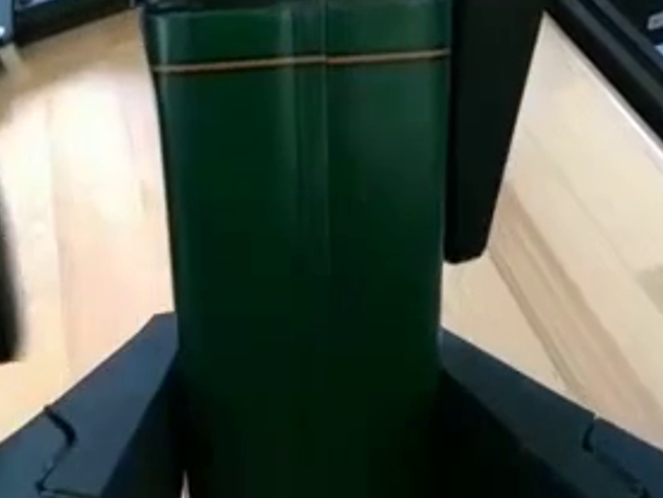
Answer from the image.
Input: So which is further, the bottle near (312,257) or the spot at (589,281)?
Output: The spot at (589,281).
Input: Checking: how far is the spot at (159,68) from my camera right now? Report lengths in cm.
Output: 7.2 centimeters.
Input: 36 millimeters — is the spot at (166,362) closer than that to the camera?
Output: Nope.
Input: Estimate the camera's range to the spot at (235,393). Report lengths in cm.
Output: 8.2 centimeters.
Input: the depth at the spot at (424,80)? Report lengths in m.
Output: 0.077 meters.
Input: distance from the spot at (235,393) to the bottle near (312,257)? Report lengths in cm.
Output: 1.7 centimeters.
